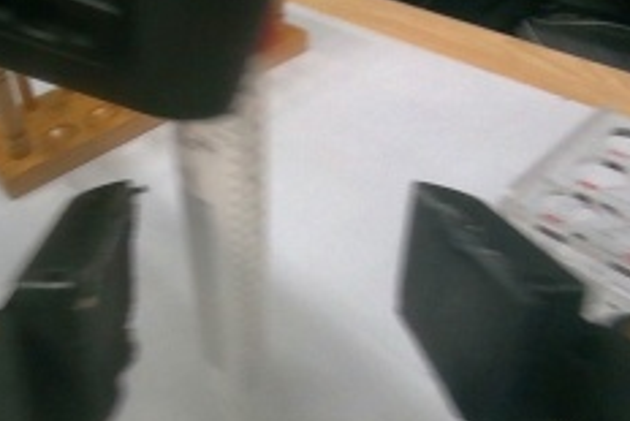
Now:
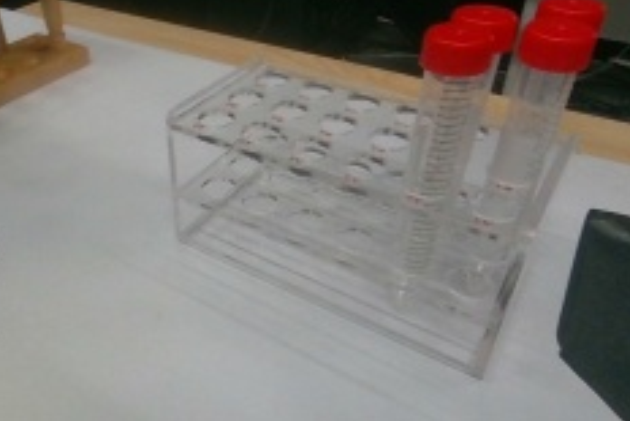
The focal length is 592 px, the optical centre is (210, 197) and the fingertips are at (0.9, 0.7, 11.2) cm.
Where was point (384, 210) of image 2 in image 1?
out of view
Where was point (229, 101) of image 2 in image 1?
[579, 174]
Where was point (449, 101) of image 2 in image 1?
out of view
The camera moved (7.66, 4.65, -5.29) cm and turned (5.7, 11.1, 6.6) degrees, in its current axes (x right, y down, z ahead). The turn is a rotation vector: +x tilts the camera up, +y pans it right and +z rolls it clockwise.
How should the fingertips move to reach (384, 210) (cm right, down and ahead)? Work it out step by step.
In image 1: out of view, so can't triangulate
Depth ≈ 23.8 cm
Right of the camera = (x - centre x) · depth / focal length = (384 - 210) · 23.8 / 592 = 7.0 cm
Down from the camera = (y - centre y) · depth / focal length = (210 - 197) · 23.8 / 592 = 0.5 cm
From the fingertips = (right, down, depth) - fingertips = (7.0, 0.5, 23.8) - (0.9, 0.7, 11.2) = (6.1, -0.2, 12.6) cm
Is that point where the fingertips would close? no
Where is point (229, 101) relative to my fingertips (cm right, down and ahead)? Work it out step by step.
In image 1: (579, 174)
Lens distortion: small
Without the rotation = (579, 174) rotated by (-5.7, -11.1, -6.6) degrees = (434, 200)
Shift in x = 434 - 229 = 205 px
Pixels from centre = 434 - 210 = 224 px
Depth = (focal length · move right - pixels from centre · move ahead) / shift = (592 · 7.66 - 224 · (-5.29)) / 205 = (4534.72 - (-1184.96)) / 205 = 5719.68 / 205 = 27.9 cm
Right of the camera = (x - centre x) · depth / focal length = (229 - 210) · 27.9 / 592 = 0.9 cm
Down from the camera = (y - centre y) · depth / focal length = (101 - 197) · 27.9 / 592 = -4.5 cm
From the fingertips = (right, down, depth) - fingertips = (0.9, -4.5, 27.9) - (0.9, 0.7, 11.2) = (0.0, -5.2, 16.7) cm
Is that point where the fingertips would close? no
